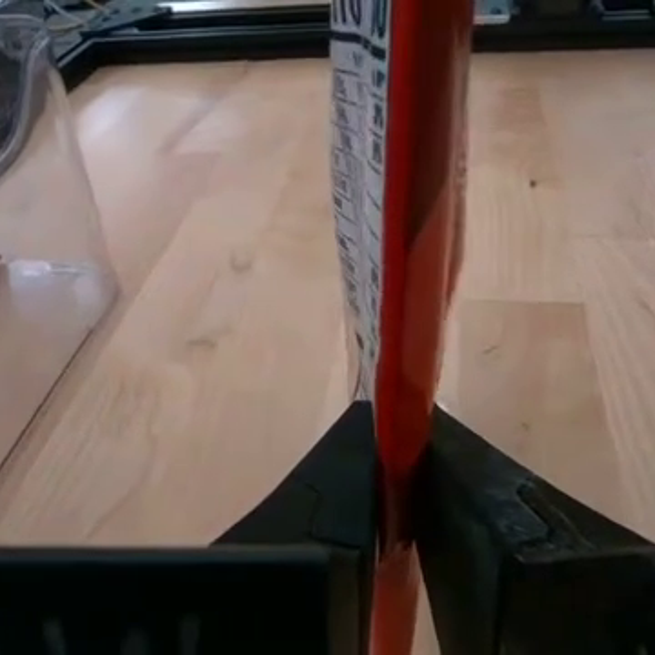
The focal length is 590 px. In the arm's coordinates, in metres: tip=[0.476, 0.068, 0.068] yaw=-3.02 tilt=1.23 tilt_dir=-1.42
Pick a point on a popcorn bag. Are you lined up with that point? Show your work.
Popcorn bag: pixel (404, 173)
Going straight down, the gripper lands at: (403, 609)
Gap right in the picture: about 0.002 m
Gap up in the picture: about -0.014 m (measured in the arm's xy plane; from this camera angle, the point appears above the landing spot)
Picture right, in the arm's axes = (cos(yaw), sin(yaw)) = (cos(-3.02), sin(-3.02)) = (-0.993, -0.121)
Picture up, in the arm's axes = (-sin(yaw), cos(yaw)) = (0.121, -0.993)
Move = gap right * picture right + gap up * picture up = 0.002 * (-0.993, -0.121) + (-0.014) * (0.121, -0.993) = (-0.004, 0.014) m
Goal = tip + move = (0.476, 0.068) + (-0.004, 0.014) = (0.472, 0.082) m
Length of the move = sqrt((-0.004)^2 + 0.014^2) = 0.015 m
Lined up (within 0.02 m)? 0.015 < 0.02, so yes
